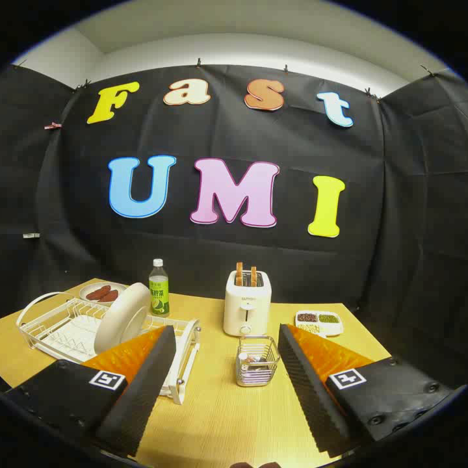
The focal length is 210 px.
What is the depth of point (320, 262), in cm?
89.5
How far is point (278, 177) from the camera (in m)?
0.86
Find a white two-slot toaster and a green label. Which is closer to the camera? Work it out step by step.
White two-slot toaster: at (247, 303), depth: about 51.3 cm
Green label: at (159, 288), depth: about 60.0 cm
Depths: 51.3 < 60.0
Closer to the camera: white two-slot toaster
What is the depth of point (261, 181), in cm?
85.6
